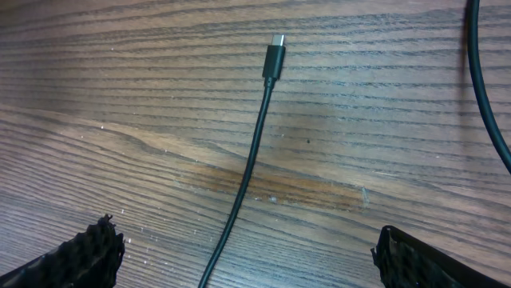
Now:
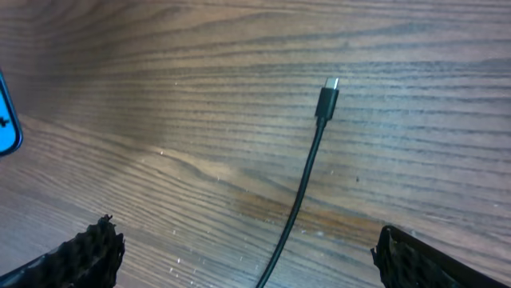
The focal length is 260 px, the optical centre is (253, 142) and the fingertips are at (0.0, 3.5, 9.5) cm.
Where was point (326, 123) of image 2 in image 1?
[274, 84]
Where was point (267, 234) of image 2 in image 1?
[220, 204]
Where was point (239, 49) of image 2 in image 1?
[180, 7]
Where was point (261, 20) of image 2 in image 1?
out of view
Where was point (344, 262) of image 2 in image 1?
[298, 225]
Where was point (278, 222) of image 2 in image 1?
[230, 191]
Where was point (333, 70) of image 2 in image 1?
[280, 26]
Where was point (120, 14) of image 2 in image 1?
out of view
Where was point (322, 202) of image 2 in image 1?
[273, 167]
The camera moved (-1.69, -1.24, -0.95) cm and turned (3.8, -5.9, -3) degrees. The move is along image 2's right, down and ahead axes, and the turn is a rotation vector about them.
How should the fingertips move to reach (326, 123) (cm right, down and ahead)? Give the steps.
Match in image 1: (274, 84)
Lens distortion: small
Without the rotation = (274, 84) rotated by (-3.8, 5.9, 3) degrees = (303, 103)
Shift in x = 303 - 326 = -23 px
Pixels from centre = 303 - 253 = 50 px
Depth = (focal length · move right - pixels from centre · move ahead) / shift = (260 · (-1.69) - 50 · (-0.95)) / (-23) = (-439.4 - (-47.5)) / (-23) = -391.9 / (-23) = 17.0 cm
Right of the camera = (x - centre x) · depth / focal length = (326 - 253) · 17.0 / 260 = 4.8 cm
Down from the camera = (y - centre y) · depth / focal length = (123 - 142) · 17.0 / 260 = -1.2 cm
Offset = (right, down, depth) - fingertips = (4.8, -1.2, 17.0) - (0.0, 3.5, 9.5) = (4.8, -4.7, 7.5) cm
Between the fingers? no
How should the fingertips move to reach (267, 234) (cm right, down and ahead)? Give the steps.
Match in image 1: (220, 204)
Lens distortion: small
Without the rotation = (220, 204) rotated by (-3.8, 5.9, 3) degrees = (243, 221)
Shift in x = 243 - 267 = -24 px
Pixels from centre = 243 - 253 = -10 px
Depth = (focal length · move right - pixels from centre · move ahead) / shift = (260 · (-1.69) - (-10) · (-0.95)) / (-24) = (-439.4 - 9.5) / (-24) = -448.9 / (-24) = 18.7 cm
Right of the camera = (x - centre x) · depth / focal length = (267 - 253) · 18.7 / 260 = 1.0 cm
Down from the camera = (y - centre y) · depth / focal length = (234 - 142) · 18.7 / 260 = 6.6 cm
Offset = (right, down, depth) - fingertips = (1.0, 6.6, 18.7) - (0.0, 3.5, 9.5) = (1.0, 3.1, 9.2) cm
Between the fingers? no
